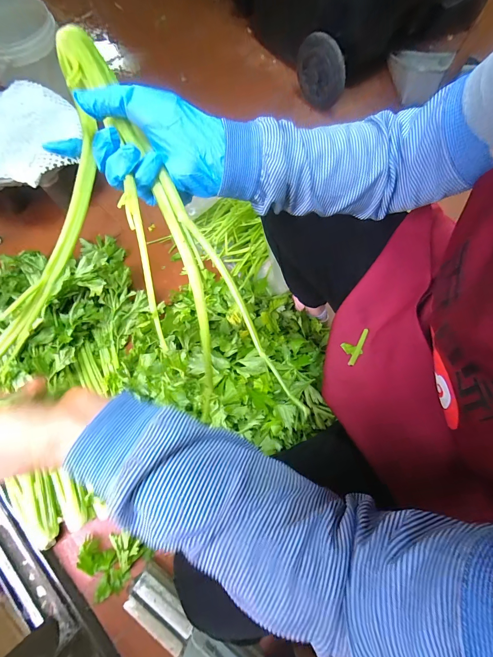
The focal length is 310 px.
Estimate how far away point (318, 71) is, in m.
0.89
